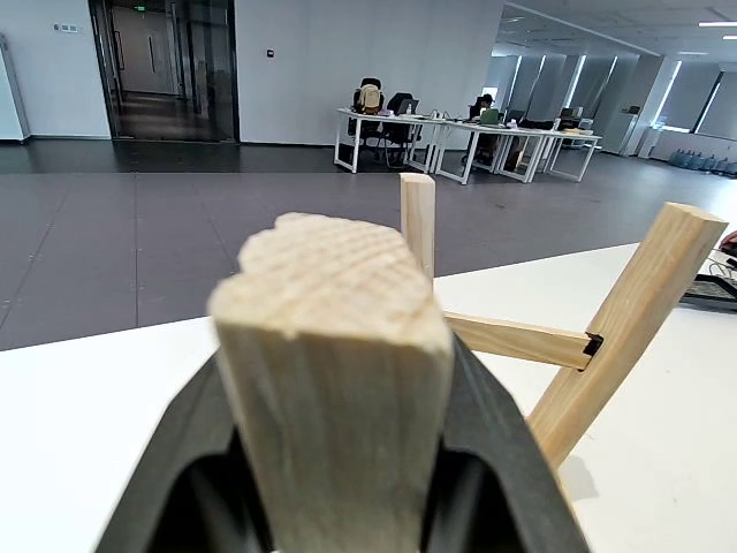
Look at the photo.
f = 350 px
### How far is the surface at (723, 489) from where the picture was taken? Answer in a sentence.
From the look of it, the surface at (723, 489) is 32.1 cm from the camera.

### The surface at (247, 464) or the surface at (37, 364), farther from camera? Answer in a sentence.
Comparing the surface at (37, 364) and the surface at (247, 464), the more distant object is the surface at (37, 364).

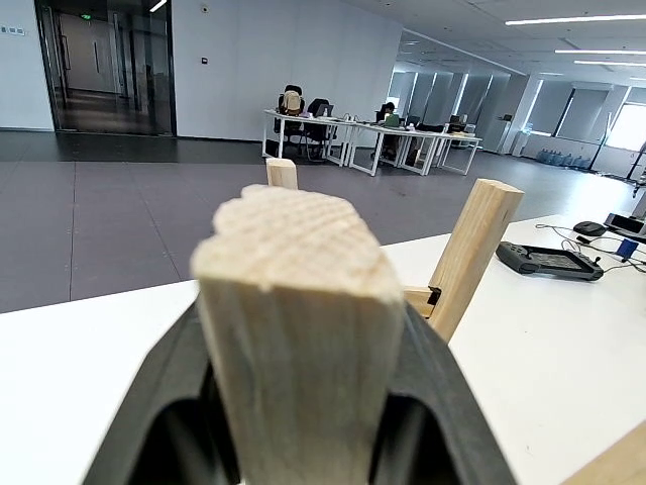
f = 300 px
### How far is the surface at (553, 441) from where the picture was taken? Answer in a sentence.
From the look of it, the surface at (553, 441) is 31.5 cm from the camera.

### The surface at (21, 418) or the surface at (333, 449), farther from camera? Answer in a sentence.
Comparing the surface at (333, 449) and the surface at (21, 418), the more distant object is the surface at (21, 418).

